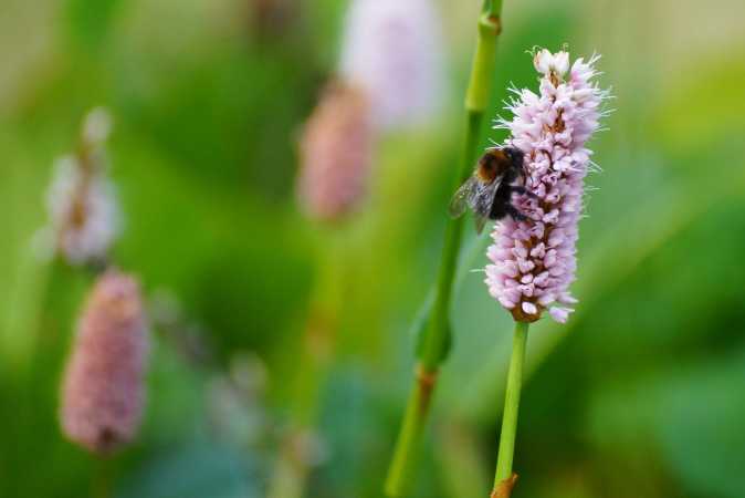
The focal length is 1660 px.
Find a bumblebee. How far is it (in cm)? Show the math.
Position in the image: (492, 187)
Endpoints: (457, 217), (520, 151)
Size in pixels = sqrt((520 - 457)**2 + (217 - 151)**2) = 91 px
Real size ~ 1.7 cm
Depth = focal length * real size / size in pixels = 1660 * 1.7 / 91 = 31.0 cm
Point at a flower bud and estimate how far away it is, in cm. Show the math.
Position in the image: (107, 367)
Endpoints: (94, 452), (118, 272)
Size in pixels = sqrt((118 - 94)**2 + (452 - 272)**2) = 182 px
Real size ~ 4.2 cm
Depth = focal length * real size / size in pixels = 1660 * 4.2 / 182 = 38.3 cm
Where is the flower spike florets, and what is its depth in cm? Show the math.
Position in the image: (552, 188)
Endpoints: (525, 321), (567, 53)
Size in pixels = sqrt((567 - 525)**2 + (321 - 53)**2) = 271 px
Real size ~ 4.7 cm
Depth = focal length * real size / size in pixels = 1660 * 4.7 / 271 = 28.8 cm
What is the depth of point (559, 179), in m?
0.288
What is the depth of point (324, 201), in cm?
52.0
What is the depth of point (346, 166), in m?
0.519
